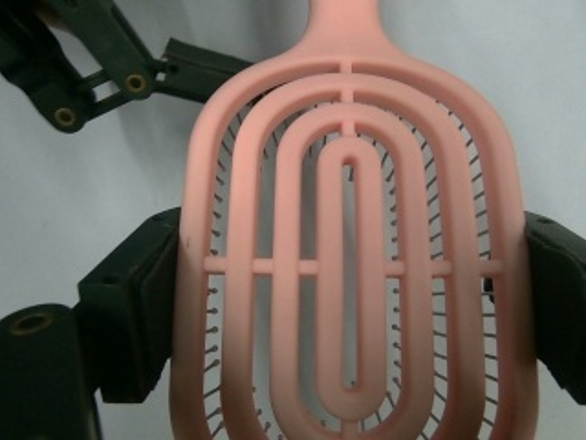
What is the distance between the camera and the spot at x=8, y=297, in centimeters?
14.9
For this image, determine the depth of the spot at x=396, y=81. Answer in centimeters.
8.9
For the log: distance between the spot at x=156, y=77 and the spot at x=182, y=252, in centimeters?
6.3
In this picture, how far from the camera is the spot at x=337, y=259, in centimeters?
7.5
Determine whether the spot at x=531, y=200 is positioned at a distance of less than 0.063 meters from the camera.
Nope
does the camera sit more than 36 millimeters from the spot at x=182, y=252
Yep
